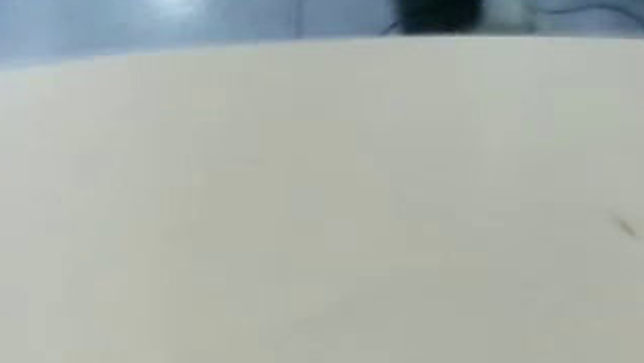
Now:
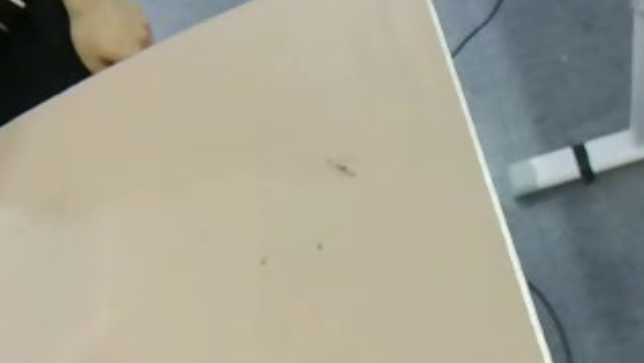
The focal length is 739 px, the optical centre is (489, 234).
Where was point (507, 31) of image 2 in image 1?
hidden
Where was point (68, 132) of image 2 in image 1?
[323, 88]
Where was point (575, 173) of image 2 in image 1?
out of view
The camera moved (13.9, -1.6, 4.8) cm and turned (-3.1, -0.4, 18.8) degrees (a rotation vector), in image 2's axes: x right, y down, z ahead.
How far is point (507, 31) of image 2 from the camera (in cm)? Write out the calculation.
In image 1: hidden, so can't triangulate
Depth ≈ 139.6 cm
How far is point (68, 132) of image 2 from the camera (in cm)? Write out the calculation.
In image 1: (323, 88)
Lens distortion: too large to triangulate
Depth ≈ 42.9 cm
